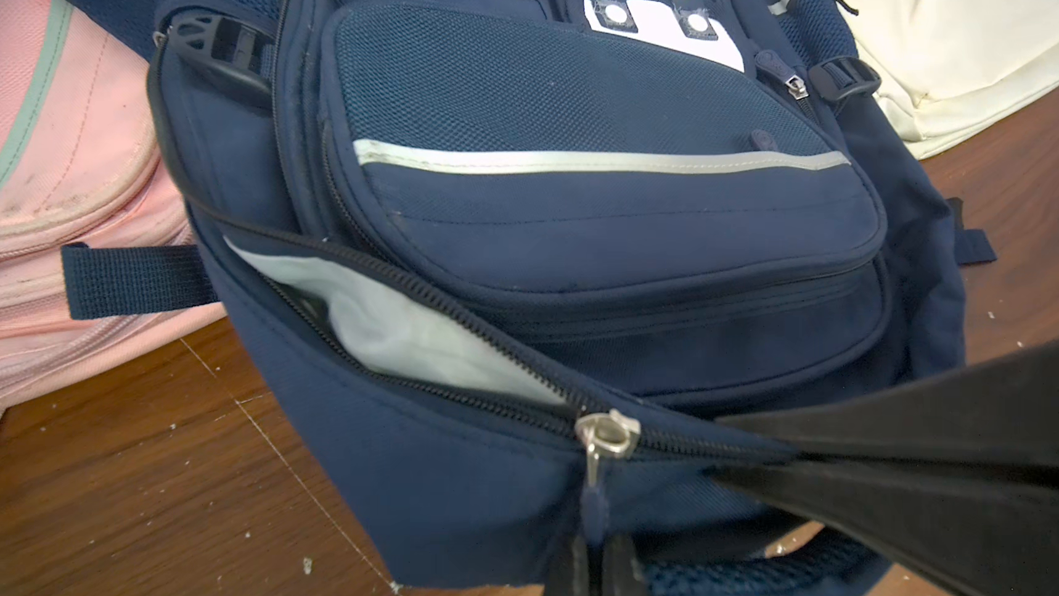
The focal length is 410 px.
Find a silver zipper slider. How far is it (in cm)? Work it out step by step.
Location: (609, 434)
Endpoints: (586, 451), (638, 439)
Size in the image = √((638 - 586)² + (451 - 439)²) = 53 px
Physical size ≈ 1.2 cm
Distance = focal length · physical size / size in the image = 410 · 1.2 / 53 = 9.3 cm
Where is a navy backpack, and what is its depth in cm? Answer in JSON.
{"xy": [569, 213], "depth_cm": 13.6}
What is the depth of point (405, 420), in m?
0.10
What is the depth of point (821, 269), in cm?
17.1
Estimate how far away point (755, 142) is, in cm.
19.0
